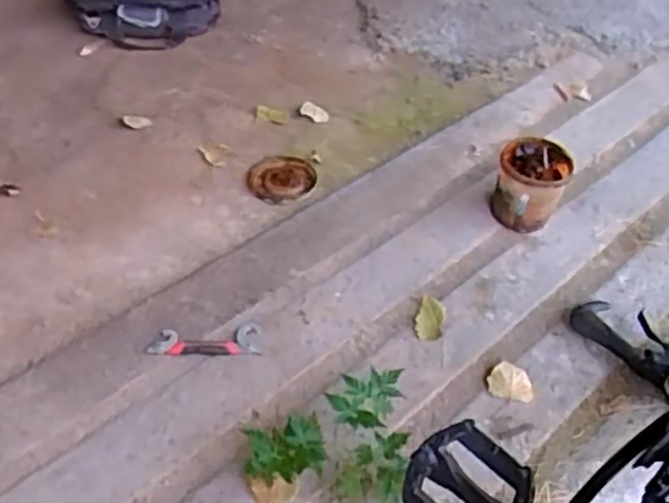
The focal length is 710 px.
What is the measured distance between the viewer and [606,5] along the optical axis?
1.566m

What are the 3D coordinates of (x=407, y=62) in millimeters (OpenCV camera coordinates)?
(157, -408, 1541)

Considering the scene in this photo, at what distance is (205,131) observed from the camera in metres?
1.456

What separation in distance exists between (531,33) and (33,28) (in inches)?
44.40

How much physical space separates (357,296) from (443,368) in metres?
0.178

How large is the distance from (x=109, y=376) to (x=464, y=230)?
2.031 feet

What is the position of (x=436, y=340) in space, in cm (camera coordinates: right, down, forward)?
(15.4, 13.3, 107.5)

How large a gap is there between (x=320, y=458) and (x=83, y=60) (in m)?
1.130

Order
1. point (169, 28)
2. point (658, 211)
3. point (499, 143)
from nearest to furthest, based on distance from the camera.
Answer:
point (658, 211) → point (499, 143) → point (169, 28)

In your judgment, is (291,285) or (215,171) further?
(215,171)

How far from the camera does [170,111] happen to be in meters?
1.465

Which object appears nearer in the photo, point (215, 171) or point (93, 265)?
point (93, 265)

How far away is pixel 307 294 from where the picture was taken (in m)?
1.130

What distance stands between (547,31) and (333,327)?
0.912 m

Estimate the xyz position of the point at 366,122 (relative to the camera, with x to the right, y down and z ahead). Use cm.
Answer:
(6.5, -25.8, 142.9)

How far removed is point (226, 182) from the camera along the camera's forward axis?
130.9cm

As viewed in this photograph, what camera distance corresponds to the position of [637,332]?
109.8 centimetres

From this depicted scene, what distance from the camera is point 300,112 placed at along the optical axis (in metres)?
1.421

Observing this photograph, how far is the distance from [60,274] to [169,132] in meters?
0.387

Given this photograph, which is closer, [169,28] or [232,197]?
[232,197]

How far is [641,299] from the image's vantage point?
1136mm

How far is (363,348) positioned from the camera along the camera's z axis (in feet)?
3.543

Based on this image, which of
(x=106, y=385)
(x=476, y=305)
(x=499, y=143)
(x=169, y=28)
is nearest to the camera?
(x=106, y=385)
